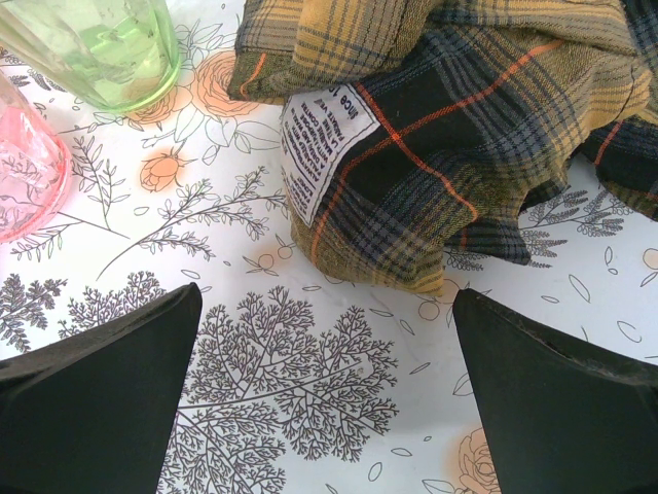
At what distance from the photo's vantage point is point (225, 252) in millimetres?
177

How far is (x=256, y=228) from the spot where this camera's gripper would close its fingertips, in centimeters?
5.1

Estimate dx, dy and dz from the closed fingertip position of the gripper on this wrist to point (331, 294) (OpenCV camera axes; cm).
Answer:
(0.2, 0.2, 2.1)

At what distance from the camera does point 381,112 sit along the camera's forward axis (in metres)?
0.12

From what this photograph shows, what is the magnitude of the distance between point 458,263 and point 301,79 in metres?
0.10

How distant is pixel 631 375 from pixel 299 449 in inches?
4.74

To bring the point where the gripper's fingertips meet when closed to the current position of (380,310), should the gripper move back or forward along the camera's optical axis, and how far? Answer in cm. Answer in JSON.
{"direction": "forward", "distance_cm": 1.9}

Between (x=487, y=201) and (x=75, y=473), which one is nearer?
(x=75, y=473)

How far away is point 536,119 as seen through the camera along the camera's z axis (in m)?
0.12

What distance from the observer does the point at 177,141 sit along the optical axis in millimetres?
192

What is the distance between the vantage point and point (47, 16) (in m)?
0.13

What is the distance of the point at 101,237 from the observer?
18.0 cm

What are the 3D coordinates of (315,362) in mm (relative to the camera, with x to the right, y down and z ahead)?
(-6, 48, 164)

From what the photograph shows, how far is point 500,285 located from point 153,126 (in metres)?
0.17

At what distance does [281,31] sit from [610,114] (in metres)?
0.11

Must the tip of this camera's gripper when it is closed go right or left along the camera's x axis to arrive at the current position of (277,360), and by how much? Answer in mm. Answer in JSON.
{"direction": "left", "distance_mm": 20}

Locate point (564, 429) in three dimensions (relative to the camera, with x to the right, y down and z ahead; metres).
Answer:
(0.047, 0.037, 0.080)

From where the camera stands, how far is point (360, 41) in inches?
4.18

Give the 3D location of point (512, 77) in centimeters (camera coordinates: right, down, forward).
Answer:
(5.3, -4.9, 11.7)

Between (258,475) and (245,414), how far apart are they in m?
0.02

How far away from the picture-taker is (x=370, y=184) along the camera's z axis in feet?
0.40

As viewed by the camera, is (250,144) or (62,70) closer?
(62,70)

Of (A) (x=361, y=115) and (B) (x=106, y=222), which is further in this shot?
(B) (x=106, y=222)

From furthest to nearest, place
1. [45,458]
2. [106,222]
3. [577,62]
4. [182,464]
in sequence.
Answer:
[106,222] → [182,464] → [577,62] → [45,458]

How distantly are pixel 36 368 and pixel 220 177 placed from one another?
0.12 meters

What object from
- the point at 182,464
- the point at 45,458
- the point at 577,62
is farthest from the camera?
the point at 182,464

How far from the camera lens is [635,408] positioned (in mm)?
61
